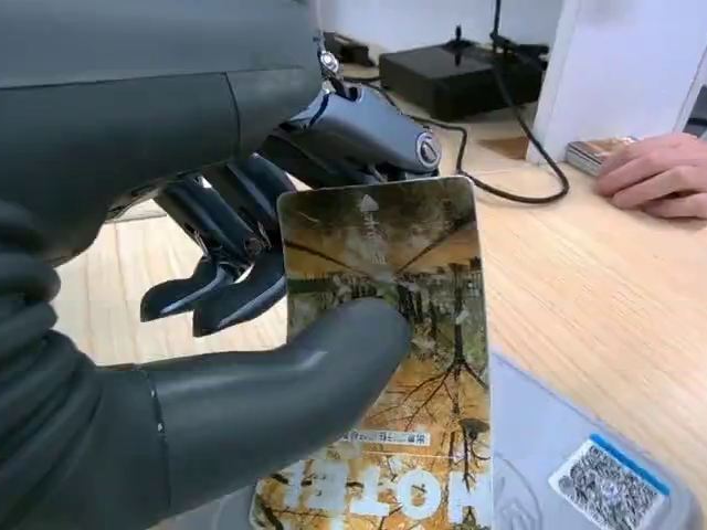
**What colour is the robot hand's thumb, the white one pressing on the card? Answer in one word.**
Black

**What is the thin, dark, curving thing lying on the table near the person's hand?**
It is a black cable.

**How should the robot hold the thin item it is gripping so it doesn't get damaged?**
Grip it gently without bending it.

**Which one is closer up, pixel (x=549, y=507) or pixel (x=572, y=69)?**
Pixel (x=549, y=507).

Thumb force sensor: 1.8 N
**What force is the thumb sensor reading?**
The thumb sensor is reading 1.8 N.

